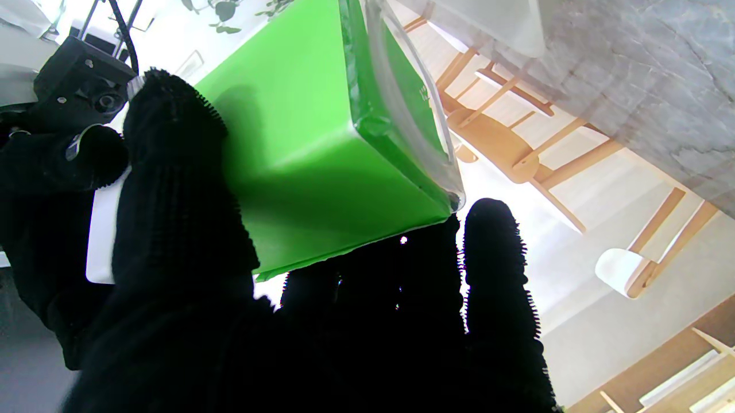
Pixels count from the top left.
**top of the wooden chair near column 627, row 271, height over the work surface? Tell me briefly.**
Its top is 128 mm up.

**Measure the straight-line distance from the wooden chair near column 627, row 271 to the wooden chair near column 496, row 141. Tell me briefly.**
It comes to 231 mm.

